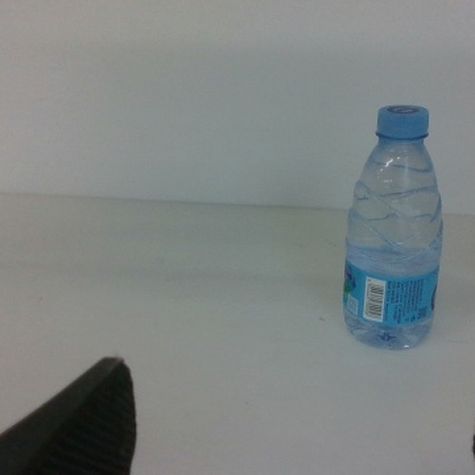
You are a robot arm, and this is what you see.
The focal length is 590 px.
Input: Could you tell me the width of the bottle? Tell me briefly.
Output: The estimated width of the bottle is 6.1 centimeters.
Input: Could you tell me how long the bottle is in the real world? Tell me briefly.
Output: At its longest, the bottle measures roughly 16.4 centimeters.
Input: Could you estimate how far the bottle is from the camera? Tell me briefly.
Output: In camera coordinates, the bottle has a depth of 38.2 centimeters.
